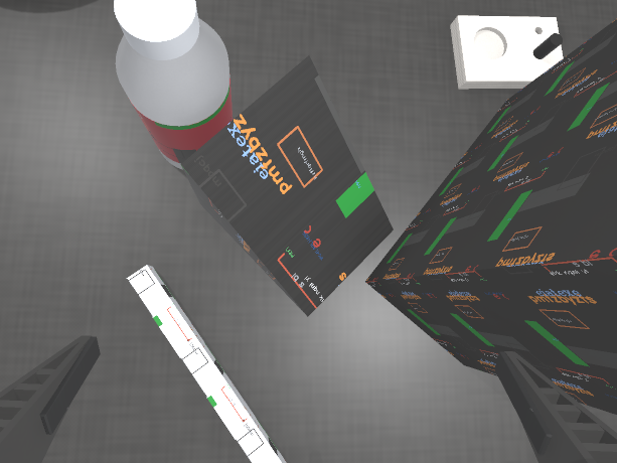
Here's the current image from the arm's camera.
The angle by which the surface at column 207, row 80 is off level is 64°.
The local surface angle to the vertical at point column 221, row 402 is 90°.
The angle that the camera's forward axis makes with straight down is 12°.
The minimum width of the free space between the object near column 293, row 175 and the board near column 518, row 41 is 11.4 centimetres.
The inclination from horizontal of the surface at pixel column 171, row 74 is 64°.
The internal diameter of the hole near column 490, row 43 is 2.6 centimetres.
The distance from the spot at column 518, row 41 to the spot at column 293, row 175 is 21.7 centimetres.
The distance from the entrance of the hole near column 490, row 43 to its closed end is 0.4 centimetres.
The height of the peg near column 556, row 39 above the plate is 1.8 centimetres.
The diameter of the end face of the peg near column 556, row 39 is 0.9 centimetres.
